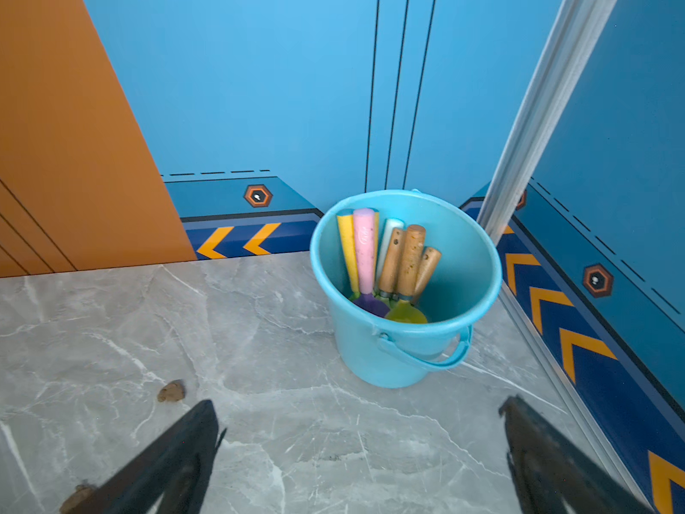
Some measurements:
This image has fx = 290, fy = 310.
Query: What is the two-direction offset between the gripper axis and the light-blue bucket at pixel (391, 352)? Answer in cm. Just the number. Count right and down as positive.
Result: (2.5, 10.1)
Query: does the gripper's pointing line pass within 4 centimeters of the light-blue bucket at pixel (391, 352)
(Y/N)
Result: N
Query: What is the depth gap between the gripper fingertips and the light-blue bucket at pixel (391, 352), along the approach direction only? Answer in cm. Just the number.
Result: 12.9
